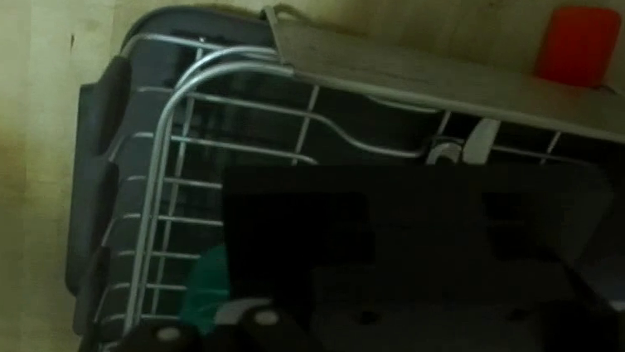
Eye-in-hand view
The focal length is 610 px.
Q: Could you estimate how far the point at (89, 223) is from the camera? Use cm.
A: About 44.2cm from the camera.
Q: If I'm looking through this camera, how far away is the point at (89, 100)? Use cm.
A: 40.1cm, roughly.
Q: What's the depth to the point at (457, 178)? Use cm.
A: It's roughly 15.7cm from the lens.
